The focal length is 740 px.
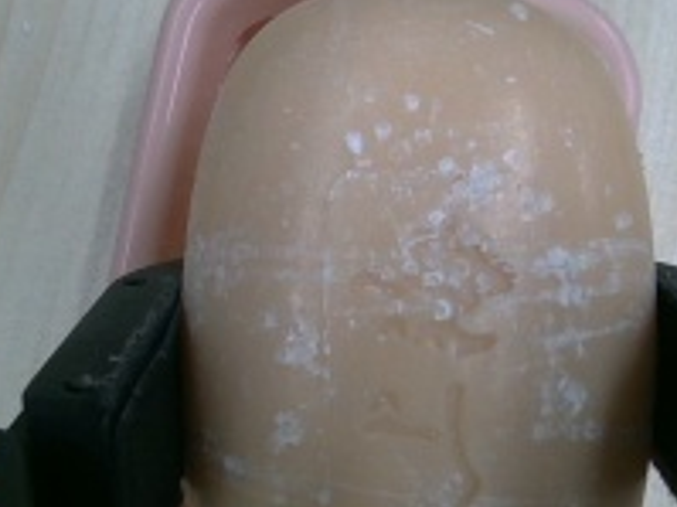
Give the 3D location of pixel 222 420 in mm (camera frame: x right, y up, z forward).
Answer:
(-12, -18, 79)

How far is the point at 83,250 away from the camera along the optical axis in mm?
162

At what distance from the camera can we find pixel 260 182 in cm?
7.8

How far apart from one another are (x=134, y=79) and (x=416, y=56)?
0.101 meters

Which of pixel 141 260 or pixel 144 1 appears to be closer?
pixel 141 260

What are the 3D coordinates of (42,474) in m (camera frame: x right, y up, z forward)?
(-0.027, -0.021, 0.068)

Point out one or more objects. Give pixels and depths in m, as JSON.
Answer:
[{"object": "pink soap dish", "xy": [205, 11], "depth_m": 0.133}, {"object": "peach-coloured soap bar", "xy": [416, 318], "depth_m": 0.074}]

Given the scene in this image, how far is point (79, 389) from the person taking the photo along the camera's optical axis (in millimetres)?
68

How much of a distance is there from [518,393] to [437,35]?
38 mm

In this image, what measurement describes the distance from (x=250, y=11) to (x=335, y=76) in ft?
0.218

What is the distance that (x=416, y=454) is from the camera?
2.88 inches

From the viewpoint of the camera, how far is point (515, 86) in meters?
0.077

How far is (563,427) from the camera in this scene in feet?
0.249

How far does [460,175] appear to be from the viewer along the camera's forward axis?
2.91 inches

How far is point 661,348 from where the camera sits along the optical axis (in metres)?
0.087

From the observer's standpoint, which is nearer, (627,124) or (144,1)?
(627,124)

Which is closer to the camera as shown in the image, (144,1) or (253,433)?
(253,433)

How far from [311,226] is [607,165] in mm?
33
